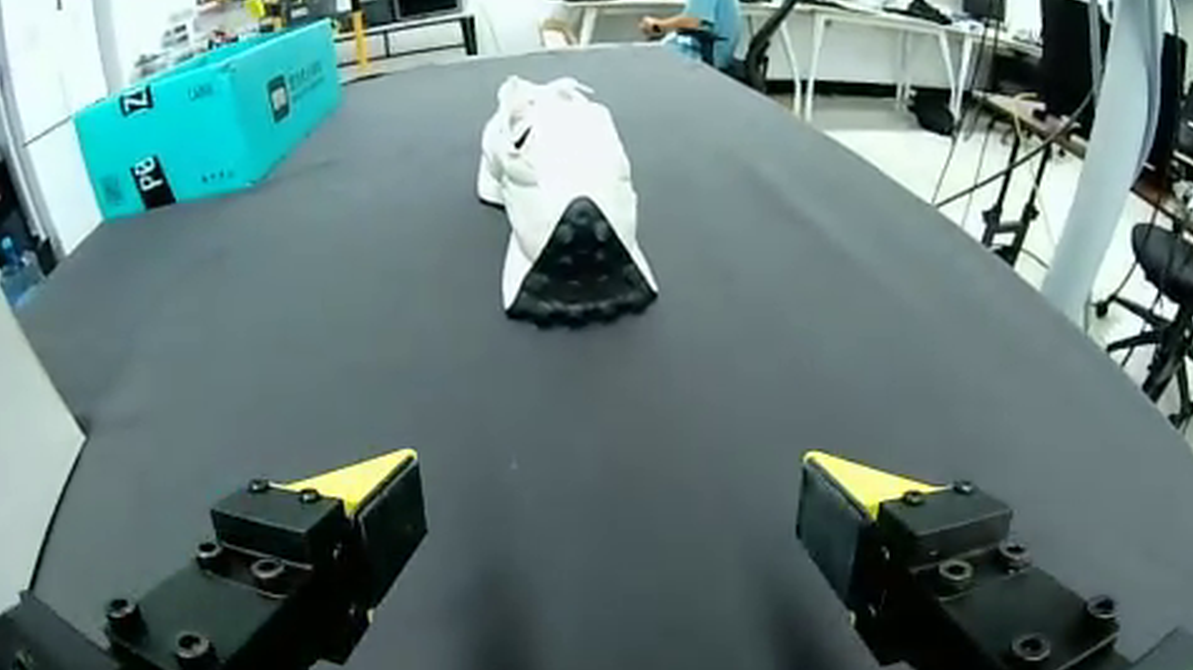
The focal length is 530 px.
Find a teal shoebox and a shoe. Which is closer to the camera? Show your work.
Teal shoebox: pixel (197, 134), depth ≈ 46.3 cm
Shoe: pixel (553, 166), depth ≈ 28.0 cm
Compare the depths: 28.0 < 46.3
Closer: shoe
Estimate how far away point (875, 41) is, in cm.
349.6
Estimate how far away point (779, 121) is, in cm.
63.5
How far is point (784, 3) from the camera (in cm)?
218.5
